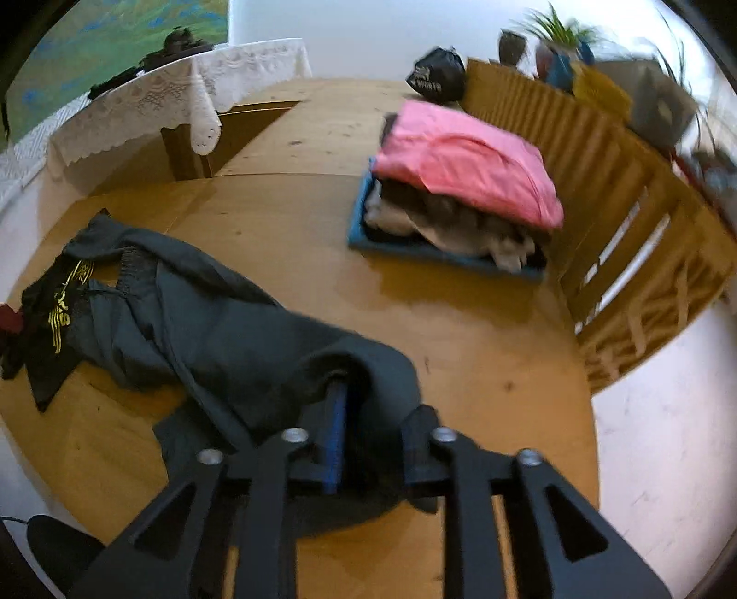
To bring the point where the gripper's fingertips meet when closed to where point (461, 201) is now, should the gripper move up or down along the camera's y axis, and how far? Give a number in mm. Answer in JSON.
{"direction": "up", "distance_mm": 166}

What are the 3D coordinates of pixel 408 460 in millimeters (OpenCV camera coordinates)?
(12, 46, 75)

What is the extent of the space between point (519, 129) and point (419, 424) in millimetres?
707

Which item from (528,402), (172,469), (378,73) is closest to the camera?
(172,469)

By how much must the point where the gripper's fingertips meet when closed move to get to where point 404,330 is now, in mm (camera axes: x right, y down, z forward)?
(41, -8, 202)

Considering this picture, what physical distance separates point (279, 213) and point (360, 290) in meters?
0.219

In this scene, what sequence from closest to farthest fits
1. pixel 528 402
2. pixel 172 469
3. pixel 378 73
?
pixel 172 469 < pixel 528 402 < pixel 378 73

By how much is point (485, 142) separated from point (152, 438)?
59.2 cm

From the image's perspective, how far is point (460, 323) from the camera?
1.124 ft

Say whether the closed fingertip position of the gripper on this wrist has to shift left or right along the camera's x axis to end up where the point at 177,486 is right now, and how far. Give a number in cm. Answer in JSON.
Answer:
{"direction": "left", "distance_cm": 5.3}

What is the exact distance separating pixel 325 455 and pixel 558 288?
0.463 m

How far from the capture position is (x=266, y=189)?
49.9 cm

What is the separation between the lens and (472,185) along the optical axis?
311 mm

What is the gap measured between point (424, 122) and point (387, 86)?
1347 millimetres

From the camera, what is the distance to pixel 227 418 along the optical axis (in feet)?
0.717

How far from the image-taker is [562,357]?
318mm

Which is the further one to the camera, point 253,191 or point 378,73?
point 378,73

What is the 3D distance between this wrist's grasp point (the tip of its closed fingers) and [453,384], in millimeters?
194

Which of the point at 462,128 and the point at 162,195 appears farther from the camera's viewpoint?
the point at 162,195

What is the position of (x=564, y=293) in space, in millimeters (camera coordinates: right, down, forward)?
(317, -20, 380)

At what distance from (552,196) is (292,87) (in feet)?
5.075

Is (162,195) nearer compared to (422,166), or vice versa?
(422,166)

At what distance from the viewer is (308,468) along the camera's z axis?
0.070 m

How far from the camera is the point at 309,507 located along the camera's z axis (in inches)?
7.55

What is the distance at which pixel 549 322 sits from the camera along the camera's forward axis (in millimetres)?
352

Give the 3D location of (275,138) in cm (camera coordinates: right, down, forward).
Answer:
(-26.6, -47.6, 67.1)

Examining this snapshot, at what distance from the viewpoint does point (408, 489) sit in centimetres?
6.7
